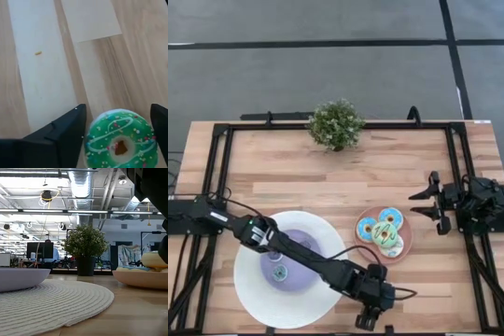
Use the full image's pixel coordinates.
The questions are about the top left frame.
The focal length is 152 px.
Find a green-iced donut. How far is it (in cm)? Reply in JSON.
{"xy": [120, 144], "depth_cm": 9.5}
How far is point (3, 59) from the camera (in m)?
0.093
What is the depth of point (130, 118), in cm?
9.3
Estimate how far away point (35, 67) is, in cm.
9.5
